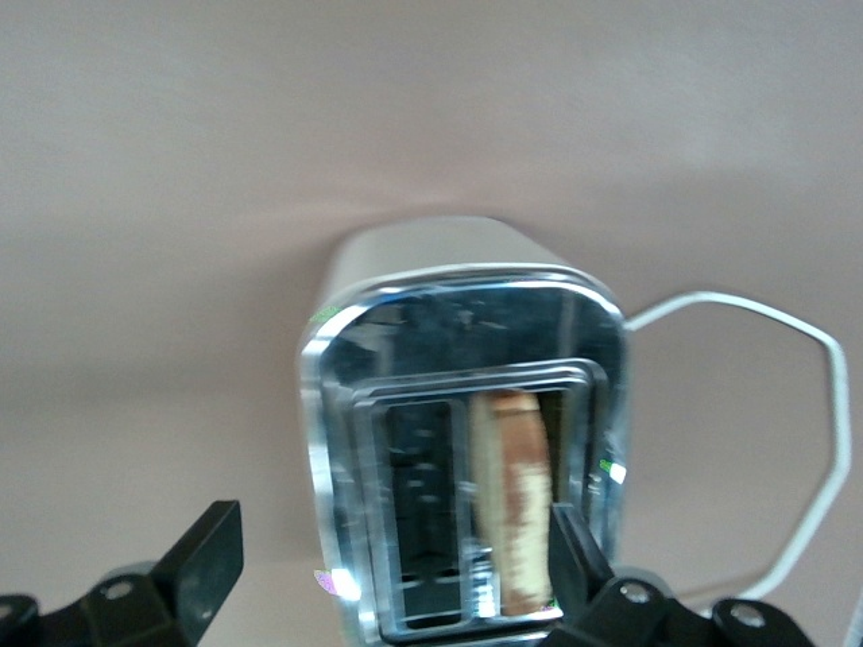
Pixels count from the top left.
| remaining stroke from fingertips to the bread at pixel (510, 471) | 7.3 cm. |
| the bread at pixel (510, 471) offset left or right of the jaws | 4.6 cm to the right. |
